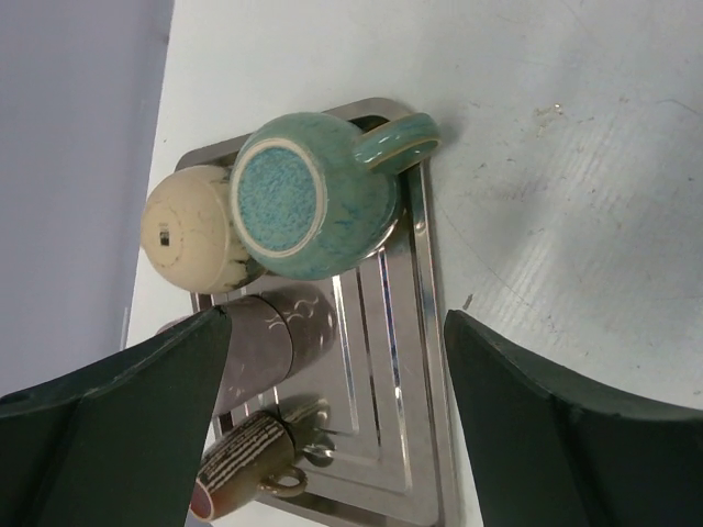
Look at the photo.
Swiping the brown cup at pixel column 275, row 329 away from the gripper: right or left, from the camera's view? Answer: Left
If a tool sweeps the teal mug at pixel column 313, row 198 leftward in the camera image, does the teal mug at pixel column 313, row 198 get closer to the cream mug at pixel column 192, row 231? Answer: Yes
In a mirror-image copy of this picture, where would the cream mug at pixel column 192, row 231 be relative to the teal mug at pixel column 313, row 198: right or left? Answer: Right
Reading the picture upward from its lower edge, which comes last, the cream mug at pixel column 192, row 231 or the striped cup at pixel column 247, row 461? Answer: The cream mug
